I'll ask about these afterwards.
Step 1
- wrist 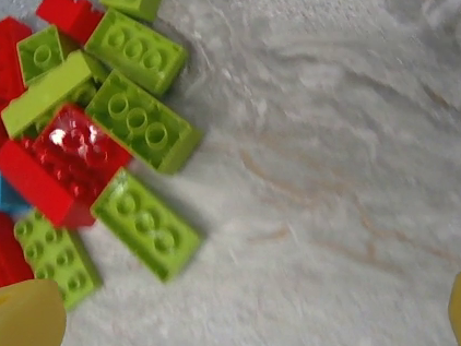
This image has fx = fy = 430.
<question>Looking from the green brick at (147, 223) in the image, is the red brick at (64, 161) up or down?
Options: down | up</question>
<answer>up</answer>
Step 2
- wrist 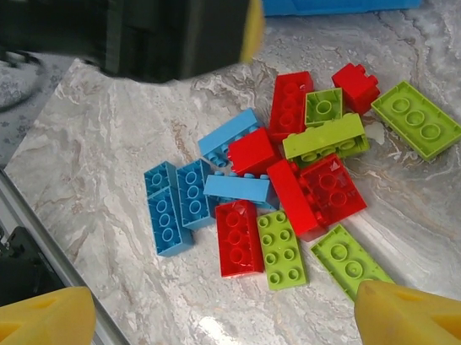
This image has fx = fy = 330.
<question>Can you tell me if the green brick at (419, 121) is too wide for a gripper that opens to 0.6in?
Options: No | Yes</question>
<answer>Yes</answer>
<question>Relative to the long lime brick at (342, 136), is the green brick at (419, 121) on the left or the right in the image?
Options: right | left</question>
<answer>right</answer>
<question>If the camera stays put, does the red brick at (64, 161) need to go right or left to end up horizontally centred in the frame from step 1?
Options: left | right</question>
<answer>right</answer>
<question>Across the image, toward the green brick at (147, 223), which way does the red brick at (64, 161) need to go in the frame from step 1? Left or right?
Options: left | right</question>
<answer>right</answer>
